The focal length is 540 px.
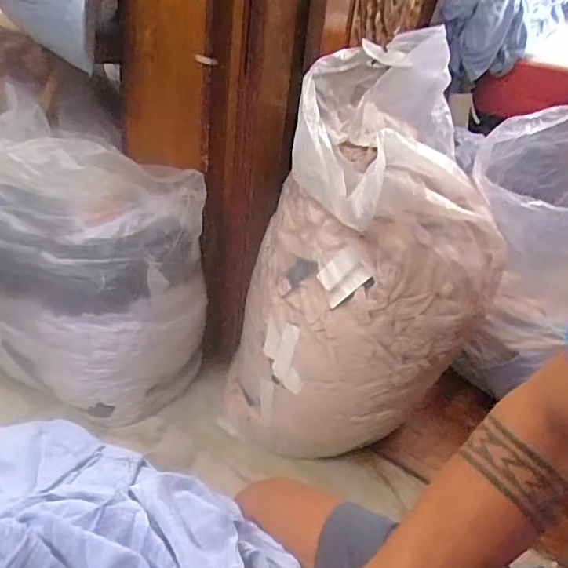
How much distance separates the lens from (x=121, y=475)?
1.963 ft

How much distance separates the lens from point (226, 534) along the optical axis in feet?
1.635

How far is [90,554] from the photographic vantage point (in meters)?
0.426

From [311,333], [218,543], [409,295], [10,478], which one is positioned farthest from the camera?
[311,333]

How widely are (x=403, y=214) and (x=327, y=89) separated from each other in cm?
34.5

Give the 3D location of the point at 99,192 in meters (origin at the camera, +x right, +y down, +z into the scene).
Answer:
(-0.410, -0.203, 1.205)

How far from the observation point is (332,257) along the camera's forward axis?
1.161 metres

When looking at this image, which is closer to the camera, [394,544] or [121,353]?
[394,544]

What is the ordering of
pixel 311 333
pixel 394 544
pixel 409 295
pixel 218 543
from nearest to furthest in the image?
pixel 394 544 < pixel 218 543 < pixel 409 295 < pixel 311 333

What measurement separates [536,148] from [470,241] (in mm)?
496

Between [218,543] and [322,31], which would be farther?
[322,31]

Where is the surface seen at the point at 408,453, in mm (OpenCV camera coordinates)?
(316, 432, 1381)

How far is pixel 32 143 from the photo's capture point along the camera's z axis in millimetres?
1228

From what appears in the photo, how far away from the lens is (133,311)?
48.94 inches

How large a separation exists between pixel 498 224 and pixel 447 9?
3.056 feet

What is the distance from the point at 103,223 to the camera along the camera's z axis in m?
1.217

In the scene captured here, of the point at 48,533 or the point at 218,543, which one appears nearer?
the point at 48,533

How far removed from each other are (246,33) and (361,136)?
12.37 inches

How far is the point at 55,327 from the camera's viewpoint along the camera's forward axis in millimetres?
1270

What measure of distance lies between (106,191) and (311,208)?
46.1 centimetres

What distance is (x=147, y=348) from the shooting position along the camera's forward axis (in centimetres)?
130.9

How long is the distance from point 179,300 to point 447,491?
3.192 feet

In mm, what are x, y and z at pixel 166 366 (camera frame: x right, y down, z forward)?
(-294, 208, 1362)
